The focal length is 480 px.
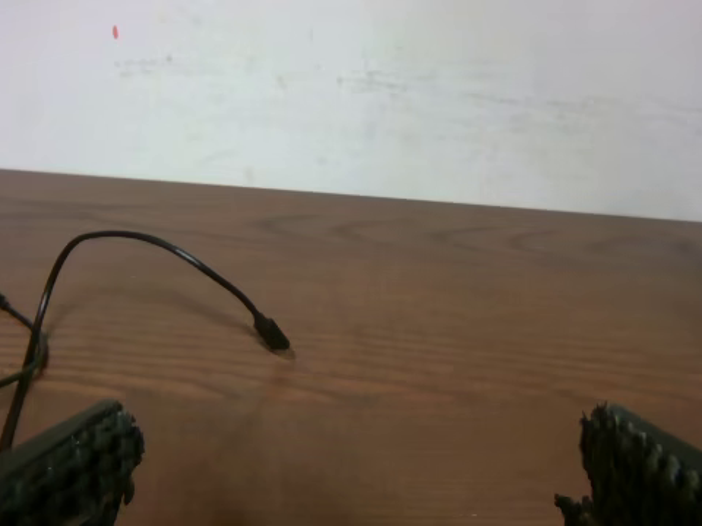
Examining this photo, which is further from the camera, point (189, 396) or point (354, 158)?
point (354, 158)

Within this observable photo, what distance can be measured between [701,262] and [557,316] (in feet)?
0.898

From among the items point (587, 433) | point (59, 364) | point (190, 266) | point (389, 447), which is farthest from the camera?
point (190, 266)

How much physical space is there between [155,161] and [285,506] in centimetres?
45.6

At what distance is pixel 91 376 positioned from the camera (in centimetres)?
31.5

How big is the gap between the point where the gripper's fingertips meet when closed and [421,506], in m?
0.197

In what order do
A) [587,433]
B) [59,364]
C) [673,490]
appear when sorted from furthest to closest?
[59,364] → [587,433] → [673,490]

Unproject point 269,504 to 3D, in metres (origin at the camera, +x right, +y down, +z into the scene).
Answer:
(-0.043, 0.129, 0.253)

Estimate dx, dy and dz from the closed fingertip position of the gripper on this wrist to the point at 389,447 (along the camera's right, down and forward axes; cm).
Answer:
(2.2, 8.0, 19.6)

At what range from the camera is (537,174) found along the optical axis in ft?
2.056

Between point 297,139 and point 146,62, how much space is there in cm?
18.2

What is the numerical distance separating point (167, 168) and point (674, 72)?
63.8 cm

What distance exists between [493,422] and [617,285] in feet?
0.883

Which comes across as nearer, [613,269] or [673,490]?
[673,490]

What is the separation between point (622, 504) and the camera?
3.21 inches

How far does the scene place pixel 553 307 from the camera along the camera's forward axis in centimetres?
44.4

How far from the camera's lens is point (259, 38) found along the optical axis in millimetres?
517

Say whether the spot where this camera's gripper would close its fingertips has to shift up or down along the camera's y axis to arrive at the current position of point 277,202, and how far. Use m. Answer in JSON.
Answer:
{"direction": "up", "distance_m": 0.107}

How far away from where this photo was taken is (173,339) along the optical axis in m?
0.353

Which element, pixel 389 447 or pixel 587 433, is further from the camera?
pixel 389 447

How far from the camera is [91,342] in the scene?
0.342m

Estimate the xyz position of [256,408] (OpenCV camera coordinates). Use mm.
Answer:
(-61, 94, 308)

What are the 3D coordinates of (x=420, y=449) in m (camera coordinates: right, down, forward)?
(0.043, 0.115, 0.293)

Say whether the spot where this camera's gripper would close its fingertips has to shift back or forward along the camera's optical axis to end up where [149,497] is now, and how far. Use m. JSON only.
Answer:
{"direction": "forward", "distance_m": 0.155}

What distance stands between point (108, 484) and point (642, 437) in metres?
0.090

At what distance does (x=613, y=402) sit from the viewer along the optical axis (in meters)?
0.344

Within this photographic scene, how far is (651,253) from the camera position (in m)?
0.567
